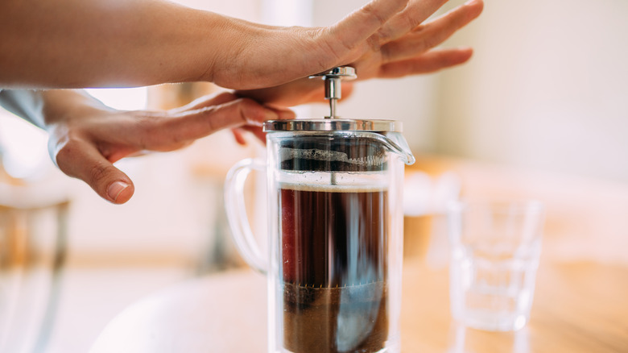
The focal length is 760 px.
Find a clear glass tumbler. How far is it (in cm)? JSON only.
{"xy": [494, 262], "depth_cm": 71.7}
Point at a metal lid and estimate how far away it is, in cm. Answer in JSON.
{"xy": [333, 125], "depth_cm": 53.2}
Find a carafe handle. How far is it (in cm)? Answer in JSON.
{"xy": [241, 213], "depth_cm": 65.1}
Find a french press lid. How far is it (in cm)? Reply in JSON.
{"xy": [333, 136], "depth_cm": 53.9}
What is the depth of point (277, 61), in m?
0.55
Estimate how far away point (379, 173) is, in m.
0.56
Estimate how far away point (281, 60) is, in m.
0.55
